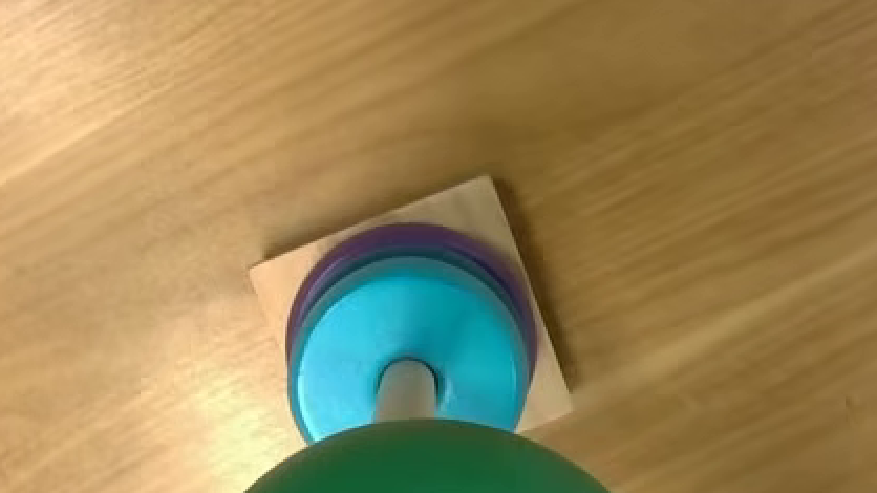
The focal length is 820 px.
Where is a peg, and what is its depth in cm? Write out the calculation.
Pixel: (403, 395)
Opposite edges: (378, 390), (435, 390)
Size in pixels = 435 - 378 = 57 px
Physical size: about 1.3 cm
Depth = focal length * physical size / size in pixels = 820 * 1.3 / 57 = 18.7 cm
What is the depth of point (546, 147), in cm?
27.5
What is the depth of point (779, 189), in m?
0.278
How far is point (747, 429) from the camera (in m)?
0.297
